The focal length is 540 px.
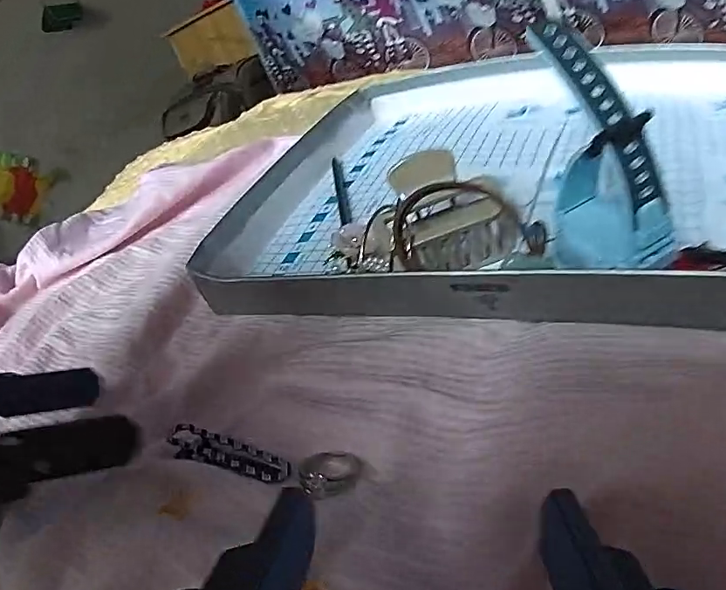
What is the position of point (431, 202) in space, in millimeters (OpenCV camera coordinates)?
(31, -43, 245)

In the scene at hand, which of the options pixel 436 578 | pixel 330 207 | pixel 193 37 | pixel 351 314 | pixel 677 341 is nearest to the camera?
pixel 436 578

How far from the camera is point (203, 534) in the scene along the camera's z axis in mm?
149

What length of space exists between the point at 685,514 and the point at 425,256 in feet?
0.500

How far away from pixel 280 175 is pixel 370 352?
0.199 meters

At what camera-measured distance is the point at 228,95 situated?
1.366 metres

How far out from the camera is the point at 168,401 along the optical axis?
26.2 cm

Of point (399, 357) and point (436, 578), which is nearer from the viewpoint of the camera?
point (436, 578)

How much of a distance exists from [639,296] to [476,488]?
88mm

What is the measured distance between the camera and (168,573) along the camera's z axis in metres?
0.135

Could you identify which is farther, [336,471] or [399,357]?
[399,357]

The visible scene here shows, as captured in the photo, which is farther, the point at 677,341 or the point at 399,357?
the point at 399,357

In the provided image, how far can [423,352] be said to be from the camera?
21.2 centimetres

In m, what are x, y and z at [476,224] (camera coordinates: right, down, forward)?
(0.048, -0.031, 0.228)

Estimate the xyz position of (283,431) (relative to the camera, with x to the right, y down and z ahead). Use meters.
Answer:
(-0.032, 0.053, 0.205)

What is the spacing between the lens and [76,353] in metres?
0.310

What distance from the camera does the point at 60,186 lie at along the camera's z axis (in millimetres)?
1956

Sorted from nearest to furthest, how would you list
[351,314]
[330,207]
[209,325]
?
[351,314]
[209,325]
[330,207]

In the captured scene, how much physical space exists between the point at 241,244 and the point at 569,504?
0.930 ft

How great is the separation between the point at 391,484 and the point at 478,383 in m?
0.049

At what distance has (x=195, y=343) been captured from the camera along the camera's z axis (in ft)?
0.973

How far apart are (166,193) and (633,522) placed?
0.416 m

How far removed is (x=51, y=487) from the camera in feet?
0.606
